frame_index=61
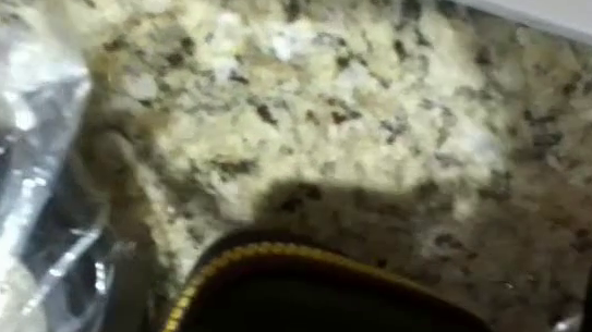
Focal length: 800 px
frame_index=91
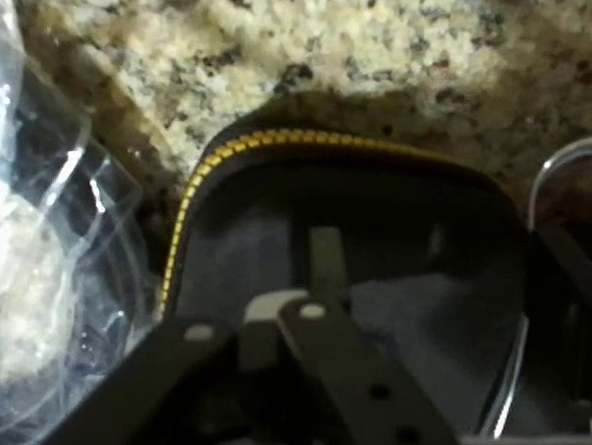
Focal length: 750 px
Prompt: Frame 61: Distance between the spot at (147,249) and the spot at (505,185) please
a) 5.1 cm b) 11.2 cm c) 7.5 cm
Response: b

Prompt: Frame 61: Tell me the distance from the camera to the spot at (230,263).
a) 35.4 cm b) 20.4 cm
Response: b

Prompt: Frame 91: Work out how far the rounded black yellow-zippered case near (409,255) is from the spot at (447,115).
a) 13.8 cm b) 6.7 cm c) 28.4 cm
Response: b

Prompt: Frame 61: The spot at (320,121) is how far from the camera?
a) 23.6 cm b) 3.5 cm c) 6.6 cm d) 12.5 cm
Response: a

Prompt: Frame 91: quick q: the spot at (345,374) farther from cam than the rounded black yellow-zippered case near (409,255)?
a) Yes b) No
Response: b

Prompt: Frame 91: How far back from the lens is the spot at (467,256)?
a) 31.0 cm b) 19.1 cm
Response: b

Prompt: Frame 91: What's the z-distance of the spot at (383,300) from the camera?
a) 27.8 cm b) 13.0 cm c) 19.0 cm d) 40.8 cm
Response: c

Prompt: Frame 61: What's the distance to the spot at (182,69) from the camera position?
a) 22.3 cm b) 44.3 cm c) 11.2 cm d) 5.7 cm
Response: a

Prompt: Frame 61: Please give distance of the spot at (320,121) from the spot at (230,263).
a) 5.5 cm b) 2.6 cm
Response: a

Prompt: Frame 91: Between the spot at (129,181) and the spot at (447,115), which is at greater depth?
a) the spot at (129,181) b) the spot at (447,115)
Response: b

